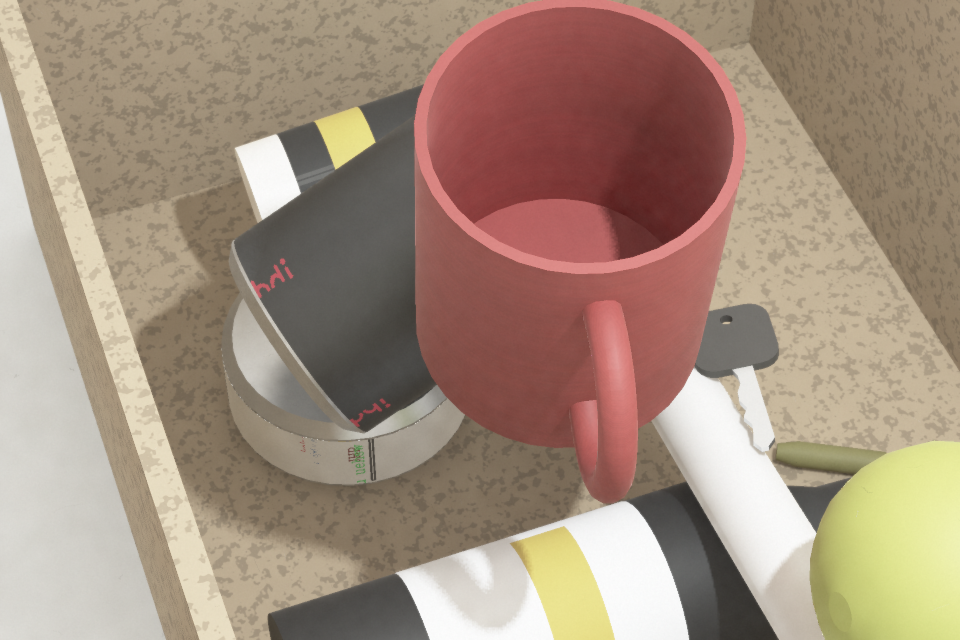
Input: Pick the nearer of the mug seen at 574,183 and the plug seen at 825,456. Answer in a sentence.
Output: Of the mug seen at 574,183 and the plug seen at 825,456, the shallower in depth is the mug.
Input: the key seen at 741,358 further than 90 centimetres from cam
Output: No.
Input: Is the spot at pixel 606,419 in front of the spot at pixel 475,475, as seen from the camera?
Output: Yes.
